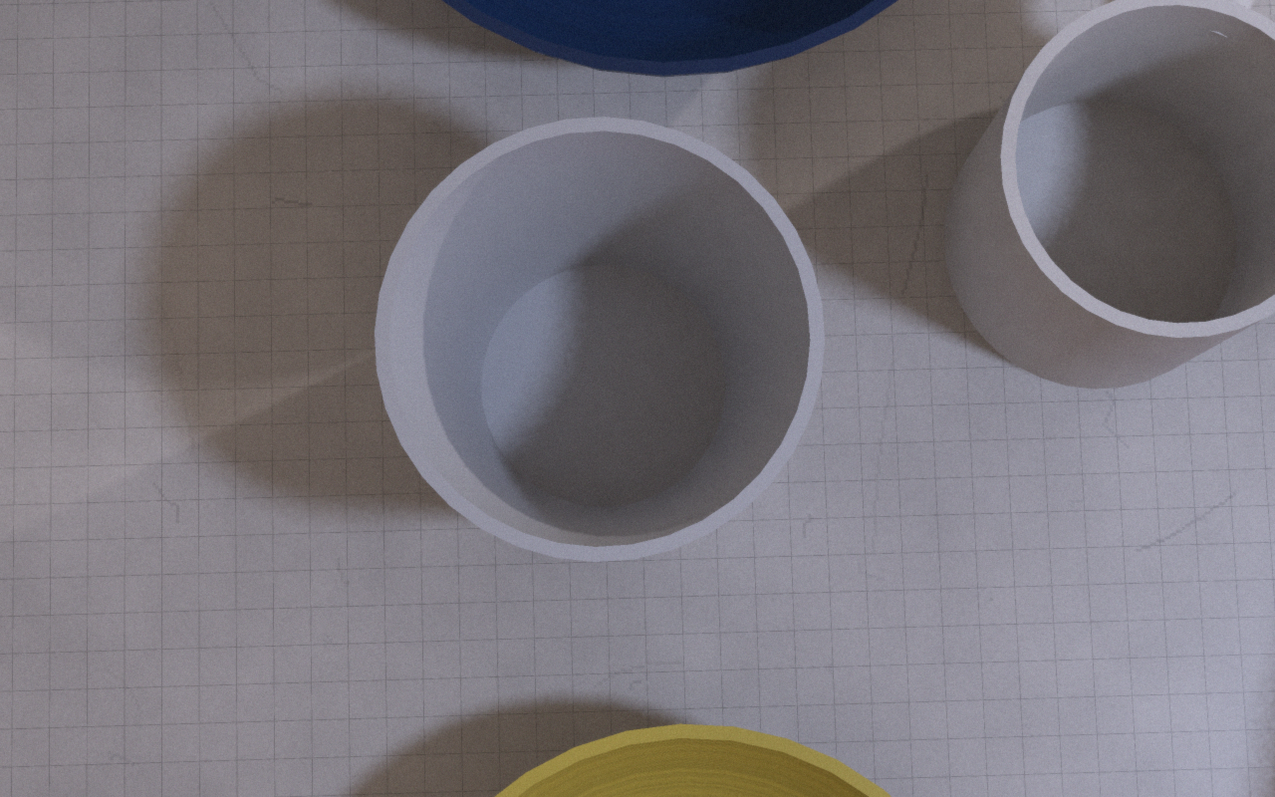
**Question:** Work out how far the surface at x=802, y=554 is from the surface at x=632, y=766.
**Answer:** About 2.7 inches

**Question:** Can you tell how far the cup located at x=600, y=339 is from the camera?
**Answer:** About 19.9 inches

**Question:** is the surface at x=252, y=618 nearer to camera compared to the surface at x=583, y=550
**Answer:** No

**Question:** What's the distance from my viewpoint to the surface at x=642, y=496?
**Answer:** About 19.7 inches

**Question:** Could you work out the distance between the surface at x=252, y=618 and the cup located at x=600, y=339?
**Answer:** About 4.1 inches

